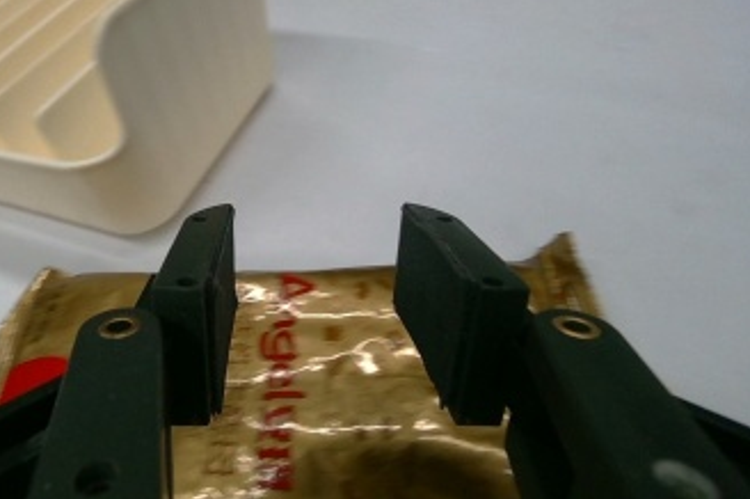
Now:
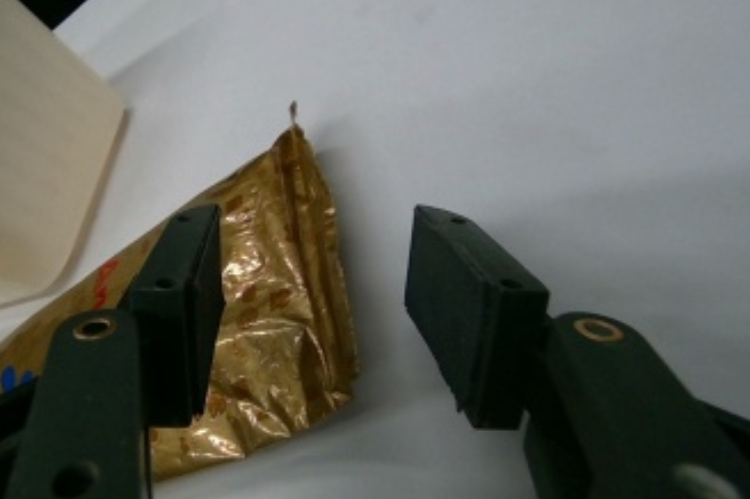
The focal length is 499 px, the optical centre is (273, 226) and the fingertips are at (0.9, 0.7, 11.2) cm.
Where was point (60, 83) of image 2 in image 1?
[245, 19]
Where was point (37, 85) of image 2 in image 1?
[231, 12]
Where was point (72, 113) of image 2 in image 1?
[240, 61]
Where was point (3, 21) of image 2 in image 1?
out of view
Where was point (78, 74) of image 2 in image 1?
[261, 23]
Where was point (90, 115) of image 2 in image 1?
[249, 67]
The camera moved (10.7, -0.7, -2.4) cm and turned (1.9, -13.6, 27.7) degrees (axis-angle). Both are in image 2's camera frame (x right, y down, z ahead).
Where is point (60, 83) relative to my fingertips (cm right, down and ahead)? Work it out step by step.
In image 1: (245, 19)
Lens distortion: small
Corrected for the turn = (245, 19) rotated by (-1.9, 13.6, -27.7) degrees = (271, 47)
Disparity in x = 271 − 60 = 211 px
Pixels from centre = 271 − 273 = -2 px
Depth = (focal length × move right − pixels from centre × move ahead) ÷ disparity = (499 × 10.7 − (-2) × (-2.4)) ÷ 211 = (5339.3 − 4.8) ÷ 211 = 5334.5 ÷ 211 = 25.3 cm
Right of the camera = (x − centre x) × depth ÷ focal length = (60 − 273) × 25.3 ÷ 499 = -10.8 cm
Down from the camera = (y − centre y) × depth ÷ focal length = (83 − 226) × 25.3 ÷ 499 = -7.3 cm
Offset = (right, down, depth) − fingertips = (-10.8, -7.3, 25.3) − (0.9, 0.7, 11.2) = (-11.7, -8.0, 14.1) cm
Between the fingers? no
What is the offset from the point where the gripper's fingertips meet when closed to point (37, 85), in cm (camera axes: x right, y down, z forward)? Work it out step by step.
In image 1: (231, 12)
Lens distortion: small
Corrected for the turn = (231, 12) rotated by (-1.9, 13.6, -27.7) degrees = (256, 49)
Disparity in x = 256 − 37 = 219 px
Pixels from centre = 256 − 273 = -17 px
Depth = (focal length × move right − pixels from centre × move ahead) ÷ disparity = (499 × 10.7 − (-17) × (-2.4)) ÷ 219 = (5339.3 − 40.8) ÷ 219 = 5298.5 ÷ 219 = 24.2 cm
Right of the camera = (x − centre x) × depth ÷ focal length = (37 − 273) × 24.2 ÷ 499 = -11.4 cm
Down from the camera = (y − centre y) × depth ÷ focal length = (85 − 226) × 24.2 ÷ 499 = -6.8 cm
Offset = (right, down, depth) − fingertips = (-11.4, -6.8, 24.2) − (0.9, 0.7, 11.2) = (-12.3, -7.5, 13.0) cm
Between the fingers? no
